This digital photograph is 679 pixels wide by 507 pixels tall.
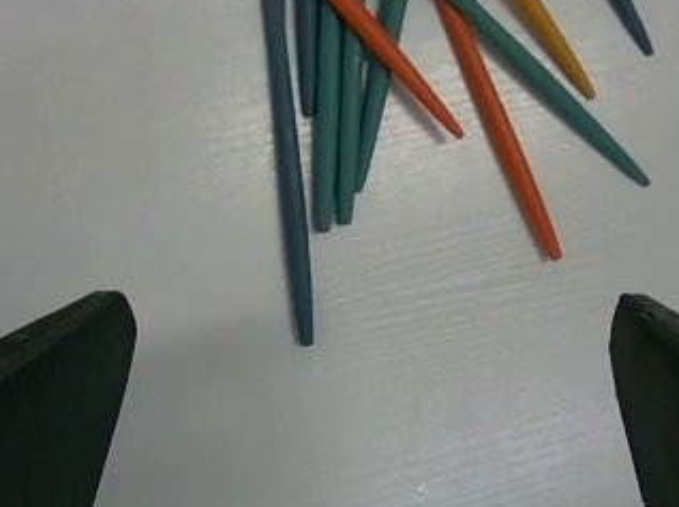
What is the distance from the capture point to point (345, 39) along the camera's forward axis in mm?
299

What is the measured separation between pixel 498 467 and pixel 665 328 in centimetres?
21.7

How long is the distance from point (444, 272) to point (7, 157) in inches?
6.22

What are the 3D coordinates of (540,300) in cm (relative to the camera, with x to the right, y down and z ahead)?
(7.9, 1.8, 32.6)

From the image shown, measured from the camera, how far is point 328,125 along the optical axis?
0.299m

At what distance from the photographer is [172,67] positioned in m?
0.292

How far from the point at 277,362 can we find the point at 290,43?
11.5 cm

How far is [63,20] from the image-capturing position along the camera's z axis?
28.4cm

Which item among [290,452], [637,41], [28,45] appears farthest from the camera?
[637,41]

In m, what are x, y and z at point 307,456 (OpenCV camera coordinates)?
(-0.011, 0.074, 0.309)

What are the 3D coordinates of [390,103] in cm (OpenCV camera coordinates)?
(1.9, -5.6, 30.9)

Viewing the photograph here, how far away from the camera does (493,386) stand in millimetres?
323

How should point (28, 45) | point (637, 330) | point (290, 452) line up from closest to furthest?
point (637, 330)
point (28, 45)
point (290, 452)

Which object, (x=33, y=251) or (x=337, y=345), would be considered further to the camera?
(x=337, y=345)

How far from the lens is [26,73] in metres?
0.283

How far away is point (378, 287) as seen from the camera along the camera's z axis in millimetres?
312

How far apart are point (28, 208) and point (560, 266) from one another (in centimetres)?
19.6

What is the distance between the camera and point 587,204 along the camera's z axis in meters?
0.328

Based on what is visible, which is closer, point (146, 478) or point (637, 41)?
point (146, 478)

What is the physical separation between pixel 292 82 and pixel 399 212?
0.062 meters

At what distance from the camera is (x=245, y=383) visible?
0.303 metres

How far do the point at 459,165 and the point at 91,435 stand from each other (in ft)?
0.683
